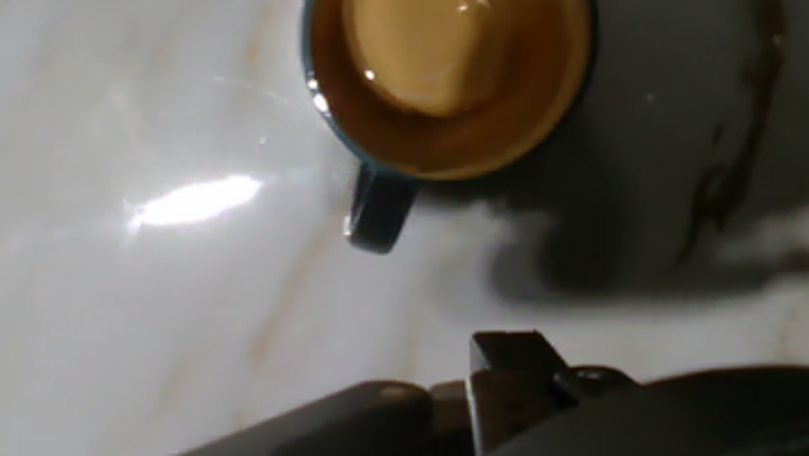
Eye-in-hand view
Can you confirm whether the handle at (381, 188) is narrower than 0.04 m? yes
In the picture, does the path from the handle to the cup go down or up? up
